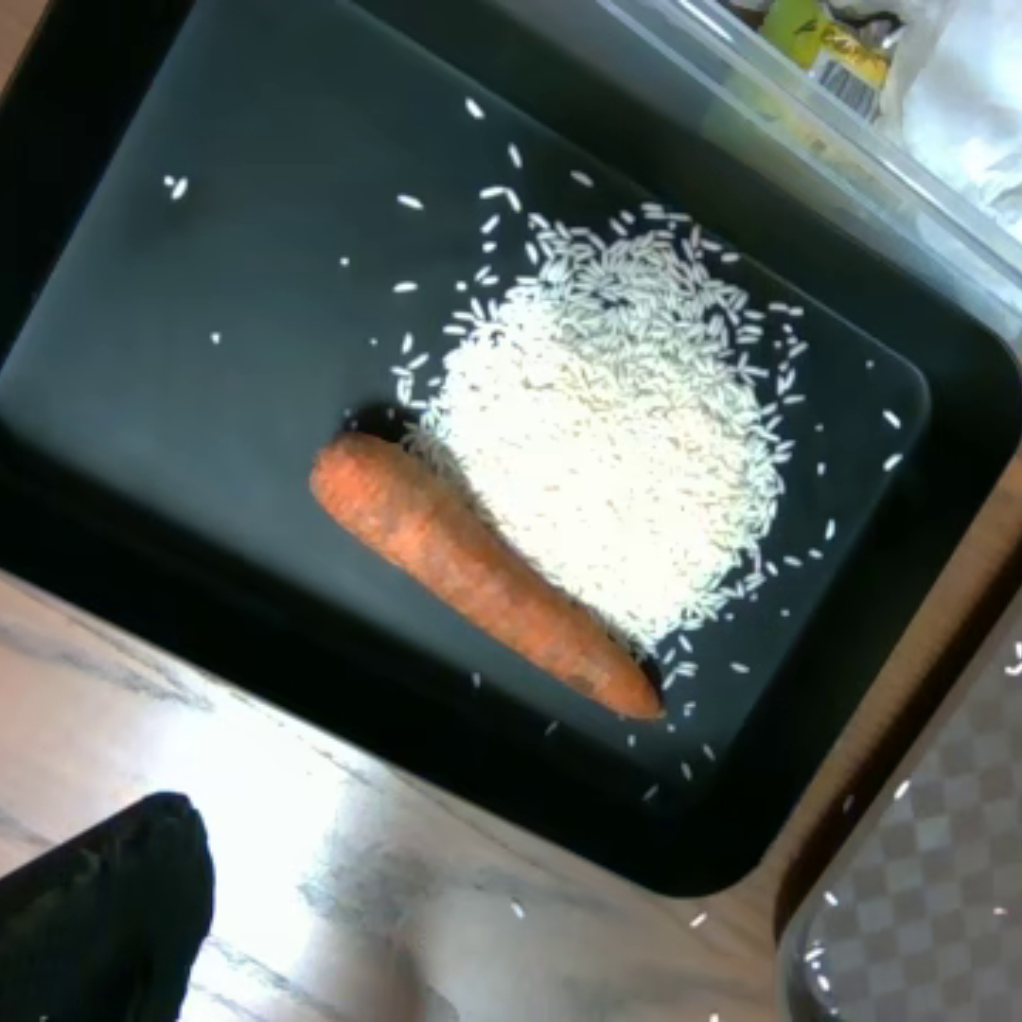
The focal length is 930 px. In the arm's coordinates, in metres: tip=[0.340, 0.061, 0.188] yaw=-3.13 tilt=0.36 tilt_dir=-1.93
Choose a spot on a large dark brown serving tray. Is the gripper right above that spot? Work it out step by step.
Large dark brown serving tray: at (80, 438)
Where the gripper would land: (526, 546)
Error right in the picture ≈ -0.130 m
Error up in the picture ≈ 0.033 m
Picture right, in the arm's axes = (cos(yaw), sin(yaw)) = (cos(-3.13), sin(-3.13)) = (-1.000, -0.012)
Picture up, in the arm's axes = (-sin(yaw), cos(yaw)) = (0.012, -1.000)
Move = error right · picture right + error up · picture up = -0.130 · (-1.000, -0.012) + 0.033 · (0.012, -1.000) = (0.130, -0.031) m
New position = tip + move = (0.340, 0.061) + (0.130, -0.031) = (0.470, 0.030) m
Length of the move = √(0.130² + (-0.031)²) = 0.134 m
Lined up (within 0.02 m)? 0.134 ≥ 0.02, so no
